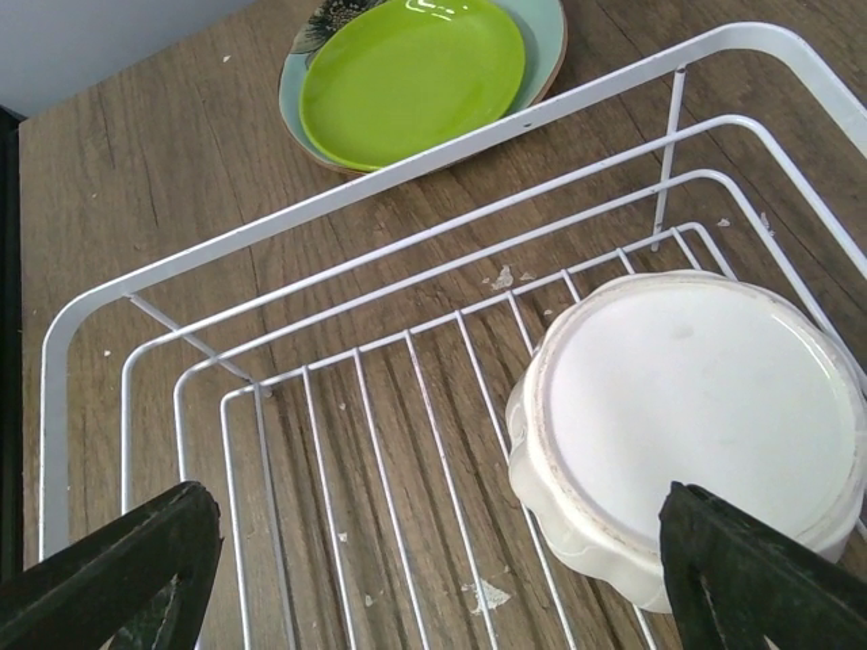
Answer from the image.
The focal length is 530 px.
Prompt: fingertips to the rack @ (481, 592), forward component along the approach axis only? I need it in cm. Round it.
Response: 9 cm

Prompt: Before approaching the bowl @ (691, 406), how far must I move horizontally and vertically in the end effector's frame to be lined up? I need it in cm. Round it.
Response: right: 9 cm, down: 4 cm

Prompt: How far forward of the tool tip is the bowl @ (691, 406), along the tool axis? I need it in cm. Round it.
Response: 9 cm

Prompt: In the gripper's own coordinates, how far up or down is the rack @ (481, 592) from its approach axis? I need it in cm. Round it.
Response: down: 14 cm

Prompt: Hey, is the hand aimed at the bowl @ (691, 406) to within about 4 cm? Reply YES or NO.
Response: NO

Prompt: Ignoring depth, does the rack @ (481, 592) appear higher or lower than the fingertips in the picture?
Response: lower

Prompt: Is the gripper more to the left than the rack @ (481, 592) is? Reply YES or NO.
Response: YES

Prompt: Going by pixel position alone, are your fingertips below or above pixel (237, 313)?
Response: below

